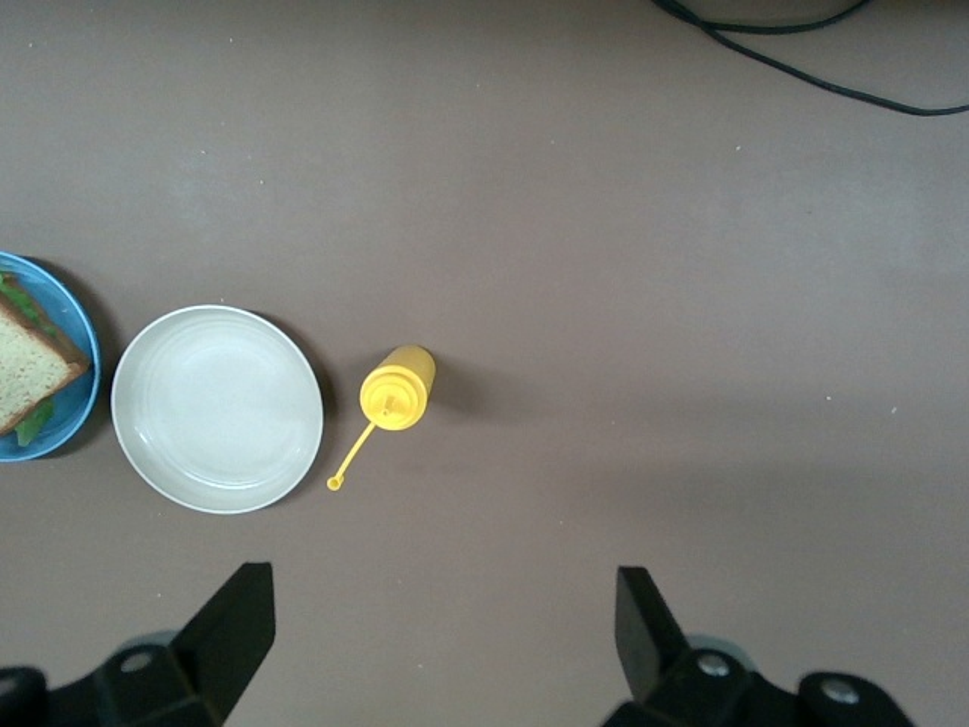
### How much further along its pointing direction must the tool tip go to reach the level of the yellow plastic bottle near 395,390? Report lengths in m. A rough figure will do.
0.25

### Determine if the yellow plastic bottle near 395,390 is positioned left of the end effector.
yes

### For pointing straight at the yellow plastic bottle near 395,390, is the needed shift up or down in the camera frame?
up

